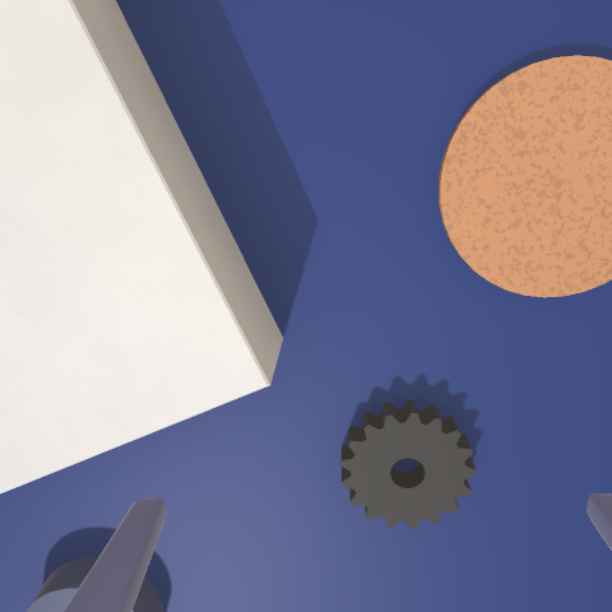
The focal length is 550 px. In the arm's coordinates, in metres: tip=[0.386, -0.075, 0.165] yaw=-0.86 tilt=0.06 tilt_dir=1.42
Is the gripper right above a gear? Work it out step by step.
Gear: pixel (417, 483)
Where the gripper would land: (355, 312)
Offset right in the image ≈ 0.026 m
Offset up in the image ≈ -0.073 m
Image right, in the arm's axes = (cos(yaw), sin(yaw)) = (cos(-0.86), sin(-0.86)) = (0.652, -0.758)
Image up, in the arm's axes = (-sin(yaw), cos(yaw)) = (0.758, 0.652)
Move = offset right × image right + offset up × image up = 0.026 × (0.652, -0.758) + (-0.073) × (0.758, 0.652) = (-0.038, -0.067) m
New position = tip + move = (0.386, -0.075) + (-0.038, -0.067) = (0.348, -0.142) m
Length of the move = √((-0.038)² + (-0.067)²) = 0.077 m
Lined up (within 0.02 m)? 0.077 ≥ 0.02, so no
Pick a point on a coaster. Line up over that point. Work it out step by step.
Coaster: pixel (561, 176)
Where the gripper would land: (355, 312)
Offset right in the image ≈ 0.075 m
Offset up in the image ≈ 0.052 m
Image right, in the arm's axes = (cos(yaw), sin(yaw)) = (cos(-0.86), sin(-0.86)) = (0.652, -0.758)
Image up, in the arm's axes = (-sin(yaw), cos(yaw)) = (0.758, 0.652)
Move = offset right × image right + offset up × image up = 0.075 × (0.652, -0.758) + 0.052 × (0.758, 0.652) = (0.088, -0.023) m
New position = tip + move = (0.386, -0.075) + (0.088, -0.023) = (0.474, -0.098) m
Length of the move = √(0.088² + (-0.023)²) = 0.091 m
Lined up before the move (within 0.02 m)? 0.091 ≥ 0.02, so no
